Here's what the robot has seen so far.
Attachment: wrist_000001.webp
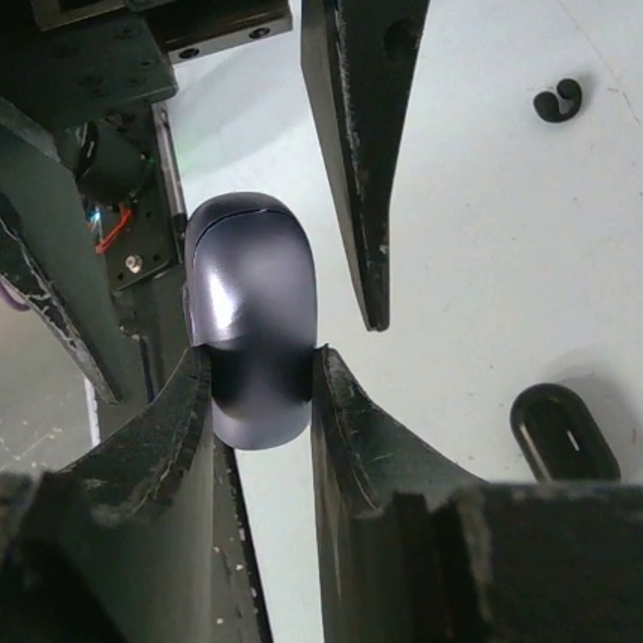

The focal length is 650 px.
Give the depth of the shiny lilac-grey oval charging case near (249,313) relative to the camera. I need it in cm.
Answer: 13.4 cm
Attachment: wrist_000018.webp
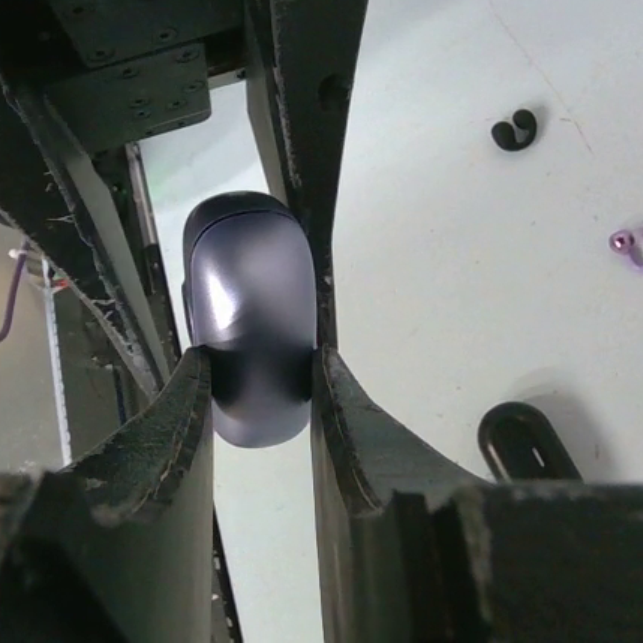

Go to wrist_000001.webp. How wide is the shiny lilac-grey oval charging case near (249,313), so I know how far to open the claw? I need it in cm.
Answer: 2.9 cm
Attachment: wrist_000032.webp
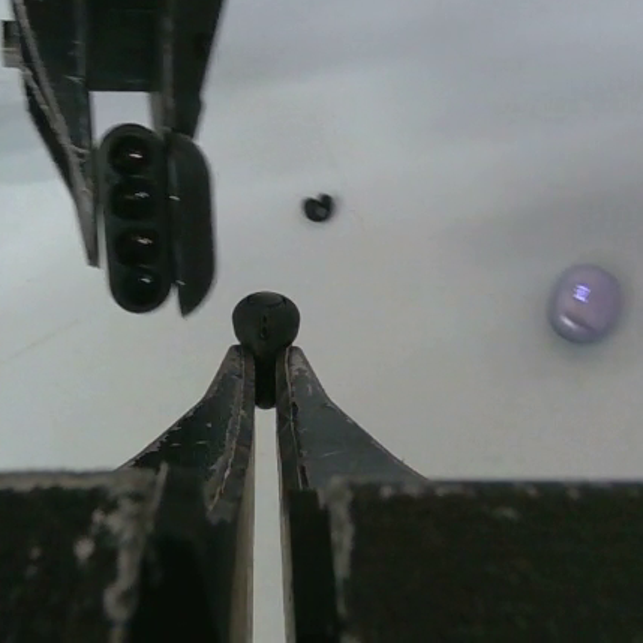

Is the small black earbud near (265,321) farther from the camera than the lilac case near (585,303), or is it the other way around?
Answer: the lilac case
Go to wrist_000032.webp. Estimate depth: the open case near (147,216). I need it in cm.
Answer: 22.4 cm
